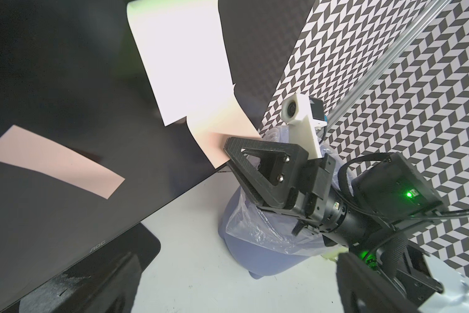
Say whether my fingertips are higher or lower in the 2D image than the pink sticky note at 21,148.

lower

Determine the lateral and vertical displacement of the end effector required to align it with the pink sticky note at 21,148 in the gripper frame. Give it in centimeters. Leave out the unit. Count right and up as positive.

-10.5, 3.2

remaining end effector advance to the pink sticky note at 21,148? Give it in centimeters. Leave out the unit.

3.4

